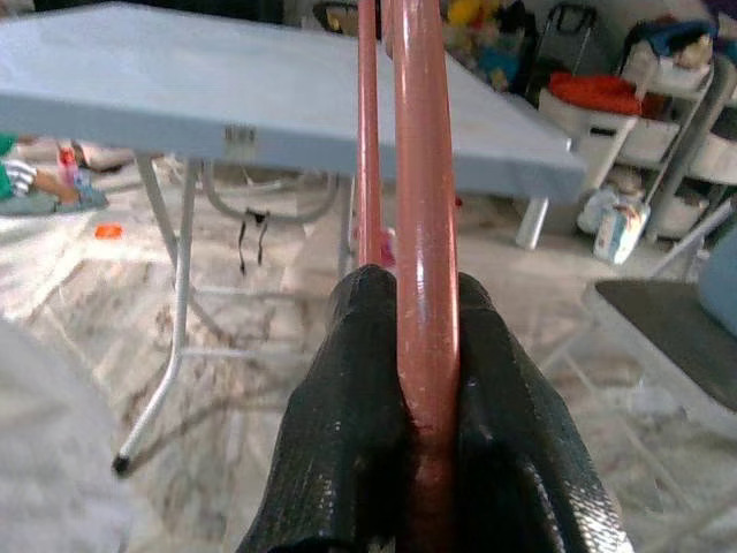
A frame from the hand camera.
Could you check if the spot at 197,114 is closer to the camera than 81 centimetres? Yes
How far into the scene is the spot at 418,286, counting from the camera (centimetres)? I'd say 6.5 centimetres.
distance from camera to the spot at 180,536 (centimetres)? The camera is 83.3 centimetres from the spot at 180,536.
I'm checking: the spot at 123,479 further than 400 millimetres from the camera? Yes
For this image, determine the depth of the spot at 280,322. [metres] 1.317 metres from the camera.
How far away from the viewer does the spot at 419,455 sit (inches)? About 2.4 inches from the camera.
